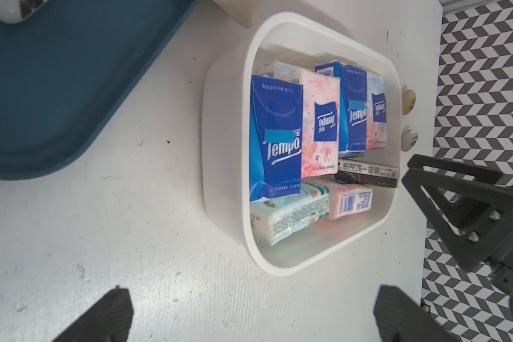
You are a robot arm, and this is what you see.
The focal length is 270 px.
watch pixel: not in this picture
the tray seen at (2,73) lateral position vs fingertips (millimetres; use signs: + is left): +112
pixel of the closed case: not found
